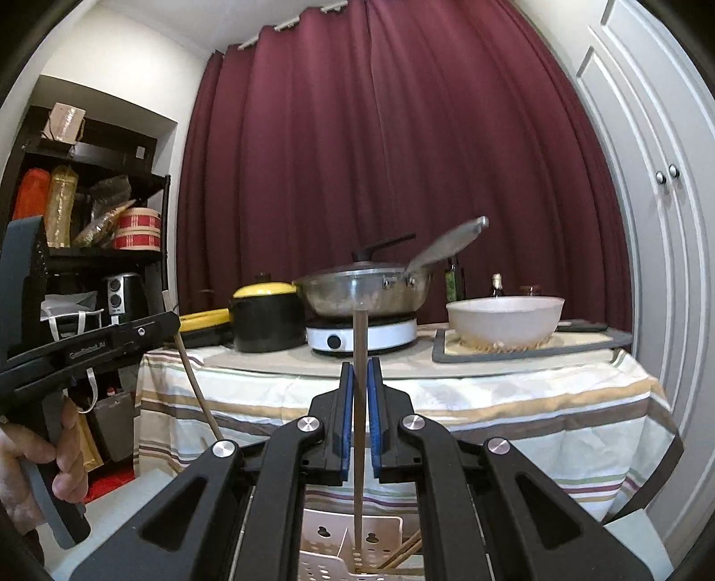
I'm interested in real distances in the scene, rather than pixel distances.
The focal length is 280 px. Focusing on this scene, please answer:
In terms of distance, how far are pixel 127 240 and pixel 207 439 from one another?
31.13 inches

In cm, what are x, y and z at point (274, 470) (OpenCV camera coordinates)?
(-2.2, 4.3, 5.8)

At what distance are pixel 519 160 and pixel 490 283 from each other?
43.6cm

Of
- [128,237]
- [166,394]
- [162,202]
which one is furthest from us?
[162,202]

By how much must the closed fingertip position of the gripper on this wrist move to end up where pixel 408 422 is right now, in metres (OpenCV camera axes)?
(0.014, 0.001, -0.051)

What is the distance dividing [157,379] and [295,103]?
117.4 centimetres

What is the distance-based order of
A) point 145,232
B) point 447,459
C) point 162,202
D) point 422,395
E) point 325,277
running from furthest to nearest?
point 162,202
point 145,232
point 325,277
point 422,395
point 447,459

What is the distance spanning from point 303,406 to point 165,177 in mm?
1128

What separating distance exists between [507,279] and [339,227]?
23.40 inches

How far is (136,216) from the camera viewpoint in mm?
754

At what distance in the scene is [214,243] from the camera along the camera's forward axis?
1.035m

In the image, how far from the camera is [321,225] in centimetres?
95.2

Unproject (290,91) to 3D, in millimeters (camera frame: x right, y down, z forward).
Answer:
(-317, -963, 948)

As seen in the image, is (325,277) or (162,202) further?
(162,202)

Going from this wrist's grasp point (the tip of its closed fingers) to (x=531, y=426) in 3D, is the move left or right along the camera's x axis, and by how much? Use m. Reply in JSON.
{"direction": "right", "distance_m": 0.238}

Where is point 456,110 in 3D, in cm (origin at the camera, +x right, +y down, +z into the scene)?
(34.6, -68.1, 75.1)

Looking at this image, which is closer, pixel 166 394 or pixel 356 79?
pixel 166 394

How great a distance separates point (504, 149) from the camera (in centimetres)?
71.2

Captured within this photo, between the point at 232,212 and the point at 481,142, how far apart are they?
1013 mm

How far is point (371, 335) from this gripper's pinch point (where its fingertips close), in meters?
0.379

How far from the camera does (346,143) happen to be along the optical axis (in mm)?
901

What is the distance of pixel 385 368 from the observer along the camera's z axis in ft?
1.482

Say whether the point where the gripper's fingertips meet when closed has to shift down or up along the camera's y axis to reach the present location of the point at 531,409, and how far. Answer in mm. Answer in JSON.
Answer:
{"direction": "down", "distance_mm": 110}

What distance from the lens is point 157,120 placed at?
0.841m

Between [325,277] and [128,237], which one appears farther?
[128,237]

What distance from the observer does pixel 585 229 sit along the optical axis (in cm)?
55.8

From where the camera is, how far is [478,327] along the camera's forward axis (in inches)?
16.27
